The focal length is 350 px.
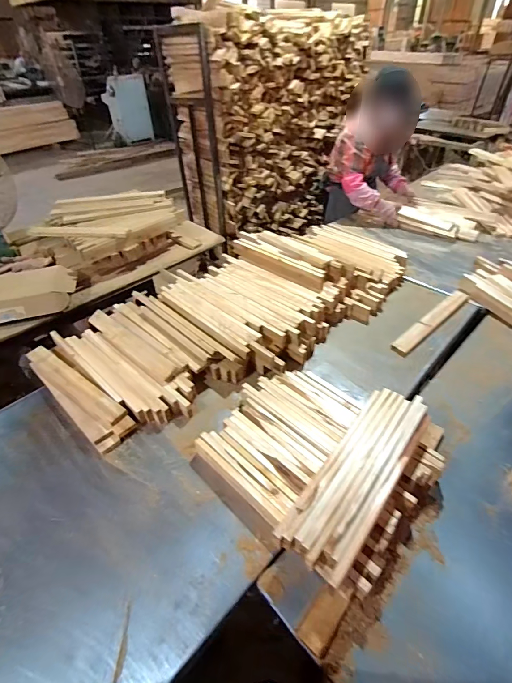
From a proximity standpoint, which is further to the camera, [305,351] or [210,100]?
[210,100]

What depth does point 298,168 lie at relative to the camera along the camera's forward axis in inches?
98.29

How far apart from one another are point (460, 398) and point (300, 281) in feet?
2.285

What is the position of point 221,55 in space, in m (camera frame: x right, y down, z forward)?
(-0.187, -1.564, 1.894)

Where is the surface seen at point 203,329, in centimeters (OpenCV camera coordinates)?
(-18.4, -4.1, 120.9)

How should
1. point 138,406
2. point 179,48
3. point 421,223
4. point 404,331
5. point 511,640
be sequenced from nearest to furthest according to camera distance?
1. point 511,640
2. point 138,406
3. point 404,331
4. point 421,223
5. point 179,48

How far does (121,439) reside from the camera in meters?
0.996

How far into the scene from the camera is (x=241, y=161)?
225.0 centimetres

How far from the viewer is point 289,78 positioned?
84.62 inches

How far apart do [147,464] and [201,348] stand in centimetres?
38.9

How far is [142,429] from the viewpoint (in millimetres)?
1026

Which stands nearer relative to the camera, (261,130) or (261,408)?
(261,408)

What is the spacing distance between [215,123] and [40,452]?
2009 mm

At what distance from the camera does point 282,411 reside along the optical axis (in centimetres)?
100.1

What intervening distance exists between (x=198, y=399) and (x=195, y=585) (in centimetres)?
49.5

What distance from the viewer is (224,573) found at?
29.70 inches

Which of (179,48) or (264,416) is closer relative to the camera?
(264,416)

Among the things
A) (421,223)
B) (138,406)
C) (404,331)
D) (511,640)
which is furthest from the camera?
(421,223)

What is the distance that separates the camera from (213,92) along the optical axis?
1.993 metres

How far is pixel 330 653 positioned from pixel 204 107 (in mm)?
2508

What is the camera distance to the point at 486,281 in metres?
1.416

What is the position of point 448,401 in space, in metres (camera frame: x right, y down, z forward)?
(0.612, 0.192, 1.101)

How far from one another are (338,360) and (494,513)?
59.3 cm
